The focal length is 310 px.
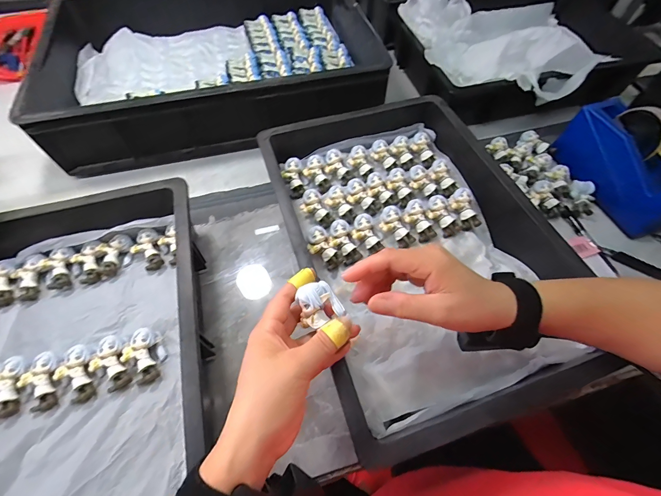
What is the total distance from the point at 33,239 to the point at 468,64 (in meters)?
0.796

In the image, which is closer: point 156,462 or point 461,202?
point 156,462

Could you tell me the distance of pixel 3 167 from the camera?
56.0cm

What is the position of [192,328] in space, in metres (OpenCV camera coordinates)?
(-0.140, 0.081, 0.318)

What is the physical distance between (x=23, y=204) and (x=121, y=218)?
25.9 centimetres

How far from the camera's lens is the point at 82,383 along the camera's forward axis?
0.353 meters

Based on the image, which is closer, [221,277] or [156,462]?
[156,462]

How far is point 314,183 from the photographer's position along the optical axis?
50.6 cm

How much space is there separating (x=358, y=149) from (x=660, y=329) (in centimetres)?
40.5

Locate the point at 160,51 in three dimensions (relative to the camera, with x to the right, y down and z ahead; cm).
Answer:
(-36.1, -41.7, 66.4)

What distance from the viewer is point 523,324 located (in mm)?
274

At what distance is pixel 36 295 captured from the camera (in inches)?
16.44

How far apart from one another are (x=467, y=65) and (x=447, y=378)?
23.51 inches

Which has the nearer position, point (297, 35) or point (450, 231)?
point (450, 231)

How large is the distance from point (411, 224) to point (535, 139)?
28.0 cm

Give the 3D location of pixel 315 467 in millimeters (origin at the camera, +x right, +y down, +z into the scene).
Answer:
(-16, 229, 328)

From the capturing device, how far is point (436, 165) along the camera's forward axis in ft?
1.604

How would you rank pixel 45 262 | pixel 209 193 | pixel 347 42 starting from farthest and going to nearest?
pixel 347 42
pixel 209 193
pixel 45 262

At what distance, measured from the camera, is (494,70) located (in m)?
0.592

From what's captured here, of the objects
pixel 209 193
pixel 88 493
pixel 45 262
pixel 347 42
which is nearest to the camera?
pixel 88 493

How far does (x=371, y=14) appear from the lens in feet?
2.490

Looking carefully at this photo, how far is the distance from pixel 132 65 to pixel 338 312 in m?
0.702

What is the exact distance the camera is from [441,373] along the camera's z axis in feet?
1.116
